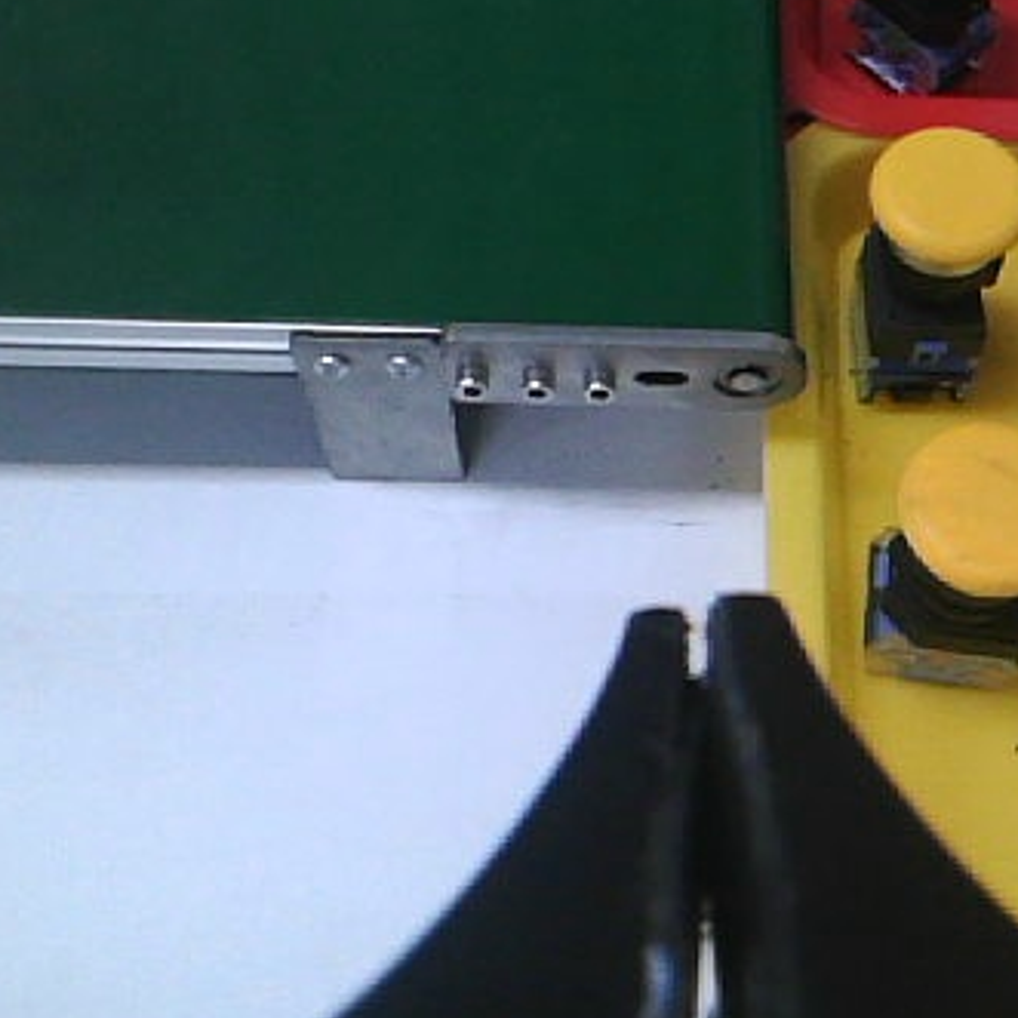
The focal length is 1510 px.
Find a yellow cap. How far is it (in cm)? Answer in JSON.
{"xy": [991, 505], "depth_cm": 30.7}
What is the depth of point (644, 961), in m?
0.069
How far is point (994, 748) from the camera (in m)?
0.356
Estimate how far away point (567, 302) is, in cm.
33.4
